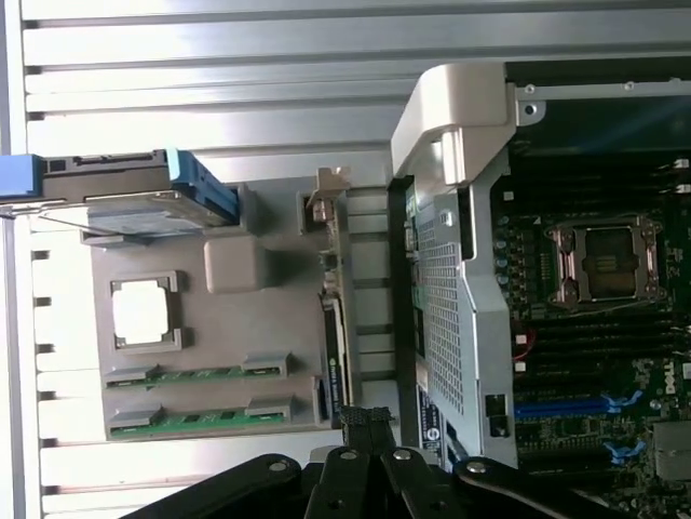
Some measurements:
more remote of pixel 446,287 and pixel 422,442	pixel 422,442
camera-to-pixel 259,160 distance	36.5 centimetres
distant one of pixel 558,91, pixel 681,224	pixel 681,224
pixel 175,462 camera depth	35.7 centimetres
